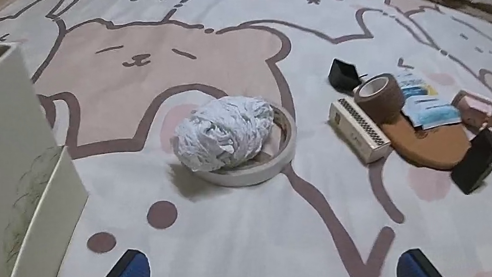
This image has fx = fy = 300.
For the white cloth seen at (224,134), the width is 1.8 in.
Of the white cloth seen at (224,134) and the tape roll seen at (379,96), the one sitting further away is the tape roll.
